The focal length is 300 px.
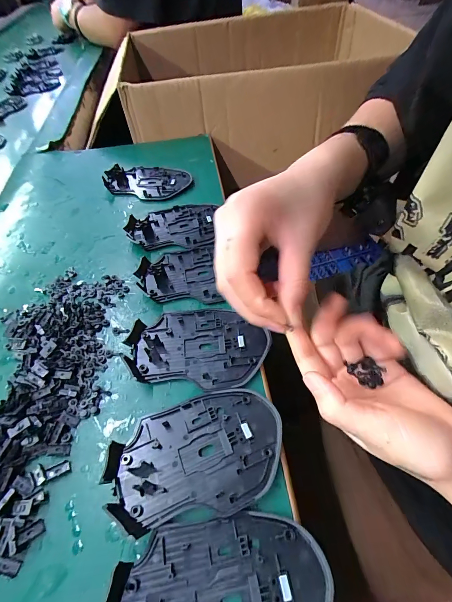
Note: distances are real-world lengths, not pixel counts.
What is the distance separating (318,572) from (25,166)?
22.69 inches

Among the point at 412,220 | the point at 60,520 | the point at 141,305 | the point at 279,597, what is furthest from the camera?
the point at 141,305

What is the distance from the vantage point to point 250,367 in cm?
23.5

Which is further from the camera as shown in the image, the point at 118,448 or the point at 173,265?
the point at 173,265

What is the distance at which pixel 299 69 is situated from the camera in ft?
1.406

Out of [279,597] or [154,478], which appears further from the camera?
[154,478]

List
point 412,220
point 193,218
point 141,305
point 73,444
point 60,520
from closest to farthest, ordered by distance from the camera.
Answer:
point 60,520, point 73,444, point 412,220, point 141,305, point 193,218

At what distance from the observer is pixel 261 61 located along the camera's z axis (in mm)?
888

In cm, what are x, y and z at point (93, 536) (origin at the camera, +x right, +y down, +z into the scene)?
(-8.0, 14.2, 17.9)

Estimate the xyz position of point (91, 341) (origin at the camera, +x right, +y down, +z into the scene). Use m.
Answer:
(-0.116, 0.035, 0.255)

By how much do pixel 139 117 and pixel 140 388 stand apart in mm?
465

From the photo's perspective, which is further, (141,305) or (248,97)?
(248,97)

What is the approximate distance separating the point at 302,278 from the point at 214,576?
6.98 inches

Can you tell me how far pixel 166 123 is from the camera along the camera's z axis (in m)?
0.517

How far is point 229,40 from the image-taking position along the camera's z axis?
0.722 metres

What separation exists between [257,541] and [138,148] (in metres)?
0.500

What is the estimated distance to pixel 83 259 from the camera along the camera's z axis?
0.323m

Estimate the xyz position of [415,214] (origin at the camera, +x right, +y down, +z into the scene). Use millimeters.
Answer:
(151, -69, 236)

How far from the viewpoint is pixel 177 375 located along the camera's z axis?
235 millimetres

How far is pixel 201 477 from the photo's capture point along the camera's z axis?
0.190 m

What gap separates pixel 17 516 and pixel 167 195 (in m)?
0.344

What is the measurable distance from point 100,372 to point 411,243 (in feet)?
0.916

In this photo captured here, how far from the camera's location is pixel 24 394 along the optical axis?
22.1cm
